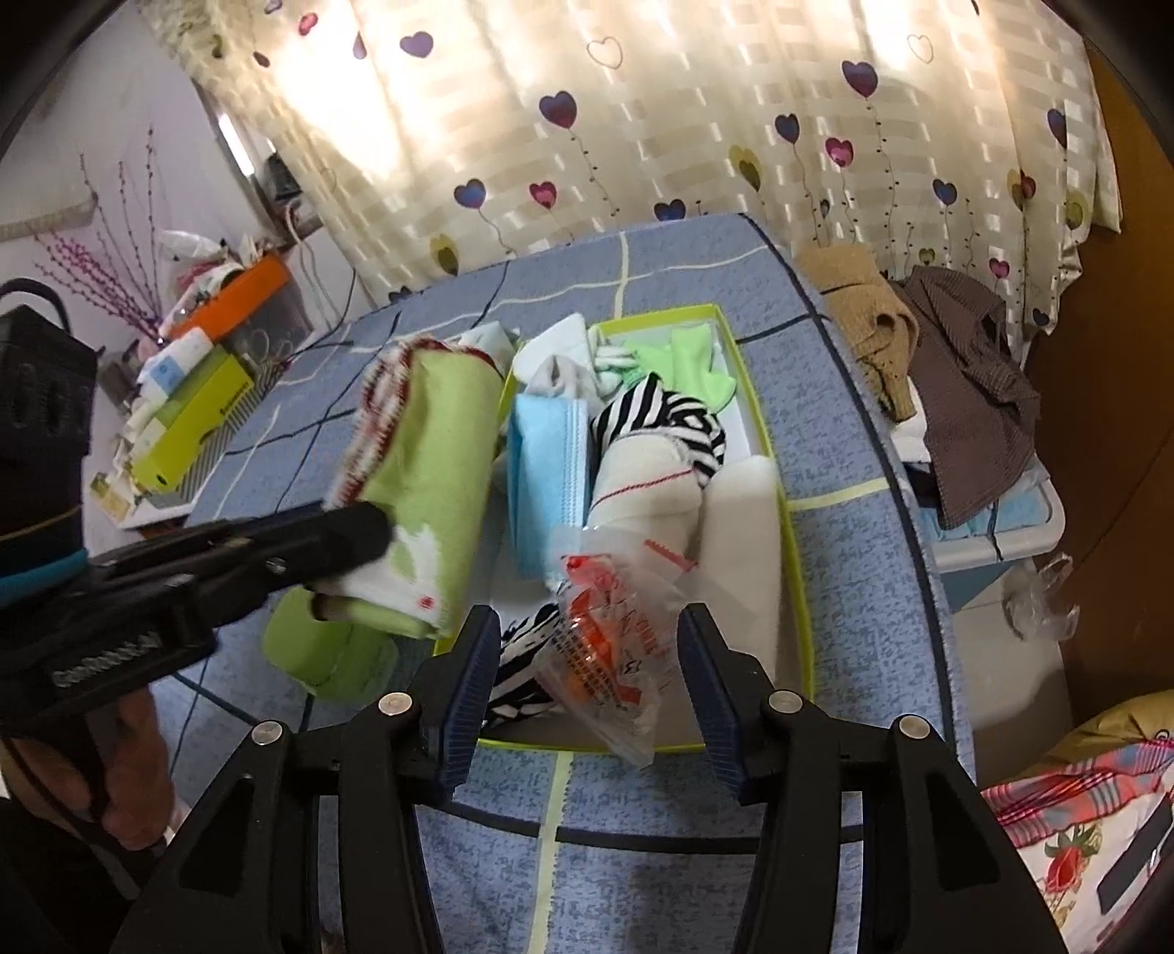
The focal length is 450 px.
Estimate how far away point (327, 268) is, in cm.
71.4
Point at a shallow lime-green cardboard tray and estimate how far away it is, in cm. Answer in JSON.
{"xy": [695, 312], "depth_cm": 30.2}
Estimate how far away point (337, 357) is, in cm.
57.8
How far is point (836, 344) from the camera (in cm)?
26.2
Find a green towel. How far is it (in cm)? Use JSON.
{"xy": [682, 362], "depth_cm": 27.4}
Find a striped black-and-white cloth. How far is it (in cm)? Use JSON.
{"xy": [646, 405], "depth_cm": 23.4}
